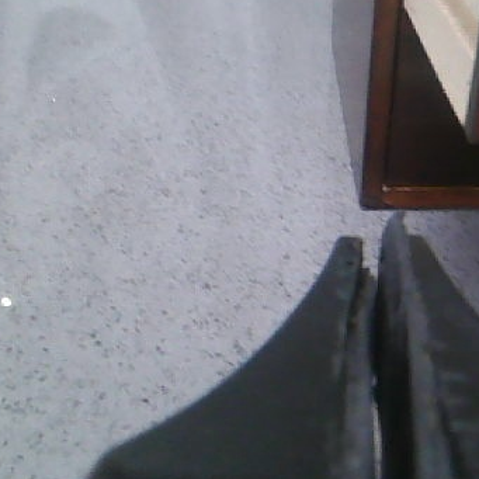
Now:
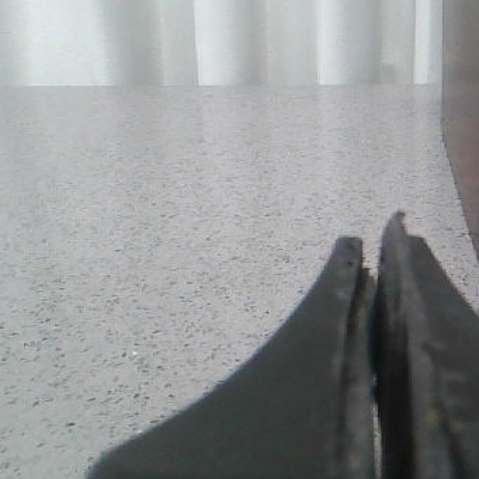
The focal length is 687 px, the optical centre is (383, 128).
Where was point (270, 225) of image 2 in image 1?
[149, 153]
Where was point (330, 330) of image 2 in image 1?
on the gripper
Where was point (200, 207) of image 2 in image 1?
[74, 129]
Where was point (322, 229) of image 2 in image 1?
[204, 159]
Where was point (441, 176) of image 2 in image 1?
[329, 96]
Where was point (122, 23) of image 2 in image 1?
out of view
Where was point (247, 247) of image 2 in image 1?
[125, 180]
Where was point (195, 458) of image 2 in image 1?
on the gripper
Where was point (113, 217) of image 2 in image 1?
out of view
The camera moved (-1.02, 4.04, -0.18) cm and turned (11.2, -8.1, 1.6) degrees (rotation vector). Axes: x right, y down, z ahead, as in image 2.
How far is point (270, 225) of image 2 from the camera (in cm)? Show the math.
Match in image 1: (149, 153)
Lens distortion: small
Corrected for the turn = (149, 153) rotated by (-11.2, 8.1, -1.6) degrees = (251, 292)
Shift in y = 292 − 225 = 67 px
Pixels from centre = 292 − 128 = 164 px
Depth = (focal length × move down − pixels from centre × move ahead) ÷ shift = (687 × 4.04 − 164 × (-0.18)) ÷ 67 = (2775.48 − (-29.52)) ÷ 67 = 2805 ÷ 67 = 41.9 cm
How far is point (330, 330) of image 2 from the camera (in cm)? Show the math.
Match in image 1: it moves with the camera, so can't triangulate
Depth by eye ≈ 8.8 cm
